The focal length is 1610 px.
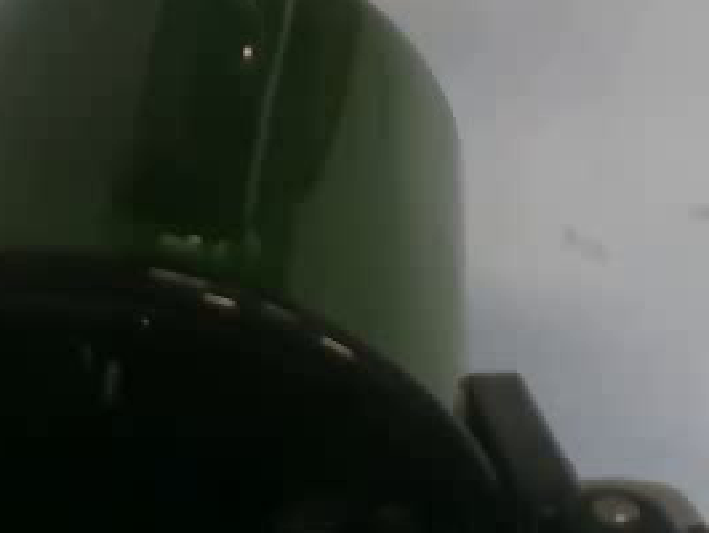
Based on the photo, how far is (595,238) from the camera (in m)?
0.30

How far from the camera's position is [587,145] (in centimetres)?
29.4

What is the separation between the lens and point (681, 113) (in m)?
0.29

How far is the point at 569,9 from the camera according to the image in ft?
0.95

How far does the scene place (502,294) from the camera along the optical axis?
0.30m

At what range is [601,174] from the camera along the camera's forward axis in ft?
0.97

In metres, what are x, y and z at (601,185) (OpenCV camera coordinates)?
(0.044, -0.015, 0.296)

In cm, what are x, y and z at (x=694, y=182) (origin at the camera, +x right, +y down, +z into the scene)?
(5.9, -1.5, 29.3)

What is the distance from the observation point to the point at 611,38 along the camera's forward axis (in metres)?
0.29

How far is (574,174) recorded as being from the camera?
296 mm
